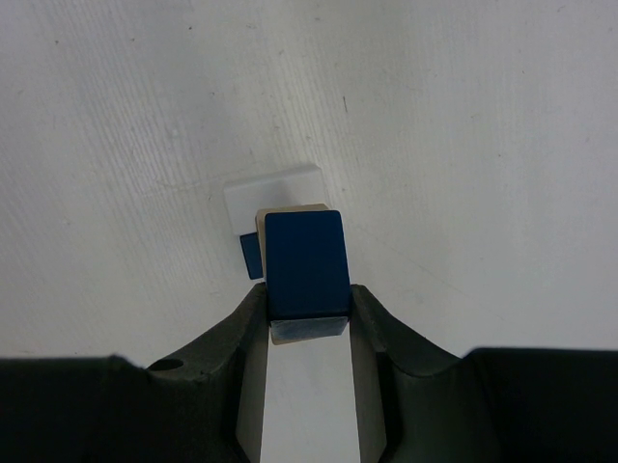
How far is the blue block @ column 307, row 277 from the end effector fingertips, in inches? 0.6 in, roughly.
